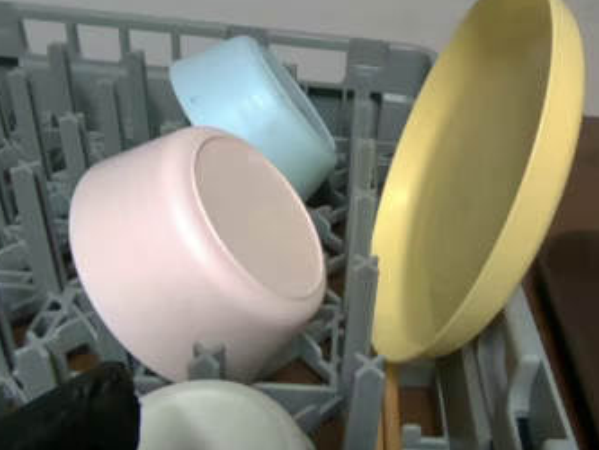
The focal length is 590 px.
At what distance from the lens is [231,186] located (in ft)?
0.833

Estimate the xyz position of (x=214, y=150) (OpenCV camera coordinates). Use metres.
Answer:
(-0.035, -0.033, 0.259)

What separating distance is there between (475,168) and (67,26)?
0.340 m

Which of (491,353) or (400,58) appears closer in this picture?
(491,353)

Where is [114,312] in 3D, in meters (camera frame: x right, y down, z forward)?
(-0.065, 0.031, 0.223)

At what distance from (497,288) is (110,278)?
0.136 metres

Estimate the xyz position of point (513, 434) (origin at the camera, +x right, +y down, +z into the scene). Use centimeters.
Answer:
(7.2, 7.1, 19.2)

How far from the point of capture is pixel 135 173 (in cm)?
24.0

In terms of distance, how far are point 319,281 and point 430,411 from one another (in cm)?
8.9

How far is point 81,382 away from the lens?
0.093 metres

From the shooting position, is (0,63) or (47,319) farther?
(0,63)

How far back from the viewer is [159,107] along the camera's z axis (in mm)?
467

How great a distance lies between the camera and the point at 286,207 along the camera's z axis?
0.280 m

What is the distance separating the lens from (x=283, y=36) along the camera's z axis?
0.455m

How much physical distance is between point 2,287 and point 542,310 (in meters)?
0.306

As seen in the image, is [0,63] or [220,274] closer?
[220,274]

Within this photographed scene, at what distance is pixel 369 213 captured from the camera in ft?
0.919

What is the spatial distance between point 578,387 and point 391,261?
122 millimetres

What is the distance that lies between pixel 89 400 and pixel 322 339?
0.751 feet

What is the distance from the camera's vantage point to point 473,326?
20.4 cm

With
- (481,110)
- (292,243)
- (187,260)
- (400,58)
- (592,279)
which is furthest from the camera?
(400,58)

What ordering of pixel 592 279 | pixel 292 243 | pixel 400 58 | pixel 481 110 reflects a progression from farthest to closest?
pixel 400 58 > pixel 592 279 > pixel 481 110 > pixel 292 243

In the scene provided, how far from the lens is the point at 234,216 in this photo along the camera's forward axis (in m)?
0.243
